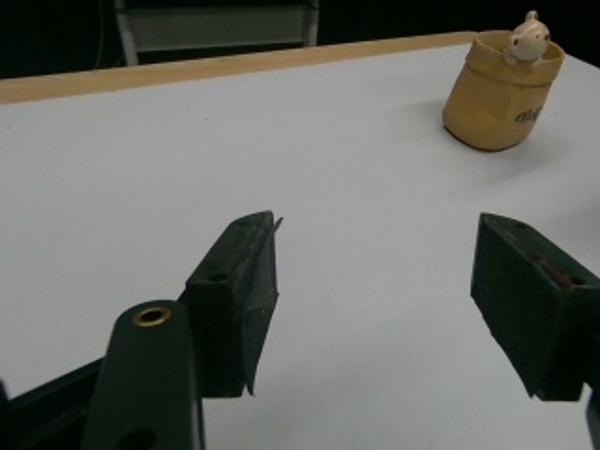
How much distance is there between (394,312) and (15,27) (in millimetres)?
1594

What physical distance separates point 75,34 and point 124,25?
177 mm

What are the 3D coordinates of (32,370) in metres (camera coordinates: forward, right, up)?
(0.180, -0.111, -0.061)

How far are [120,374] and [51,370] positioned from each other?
0.151 m

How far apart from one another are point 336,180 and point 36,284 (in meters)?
0.187

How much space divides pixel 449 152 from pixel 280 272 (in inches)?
7.63

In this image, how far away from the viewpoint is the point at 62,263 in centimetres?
22.3

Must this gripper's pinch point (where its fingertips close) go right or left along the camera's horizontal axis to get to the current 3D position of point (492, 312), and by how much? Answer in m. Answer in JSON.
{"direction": "right", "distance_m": 0.024}

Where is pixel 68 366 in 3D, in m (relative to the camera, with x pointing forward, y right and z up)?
(0.182, -0.098, -0.060)

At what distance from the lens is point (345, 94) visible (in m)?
0.401

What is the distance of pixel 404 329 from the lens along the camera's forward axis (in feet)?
0.667

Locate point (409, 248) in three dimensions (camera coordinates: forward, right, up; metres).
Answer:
(0.247, 0.068, -0.014)

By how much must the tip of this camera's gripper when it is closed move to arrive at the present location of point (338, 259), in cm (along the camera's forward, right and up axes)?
(12.4, 0.3, -1.3)

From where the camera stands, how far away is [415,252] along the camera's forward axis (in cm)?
24.4

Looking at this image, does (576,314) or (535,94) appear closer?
(576,314)

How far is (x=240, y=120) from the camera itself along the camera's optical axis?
34.8 cm

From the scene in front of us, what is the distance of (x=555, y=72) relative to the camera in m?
0.305

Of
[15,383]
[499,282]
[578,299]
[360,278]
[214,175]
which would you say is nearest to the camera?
[578,299]

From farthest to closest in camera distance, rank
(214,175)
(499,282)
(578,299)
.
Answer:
(214,175)
(499,282)
(578,299)

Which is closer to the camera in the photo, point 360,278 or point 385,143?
point 360,278

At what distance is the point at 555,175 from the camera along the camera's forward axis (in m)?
0.318

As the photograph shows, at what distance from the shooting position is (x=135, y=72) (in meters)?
0.449

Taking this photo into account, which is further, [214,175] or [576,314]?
[214,175]

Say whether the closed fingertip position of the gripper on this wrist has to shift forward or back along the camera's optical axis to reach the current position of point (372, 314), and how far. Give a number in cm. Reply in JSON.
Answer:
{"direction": "forward", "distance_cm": 9.7}

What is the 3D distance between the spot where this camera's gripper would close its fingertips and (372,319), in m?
0.105

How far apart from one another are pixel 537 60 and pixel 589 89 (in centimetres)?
25.6

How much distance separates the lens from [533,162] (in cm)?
33.0
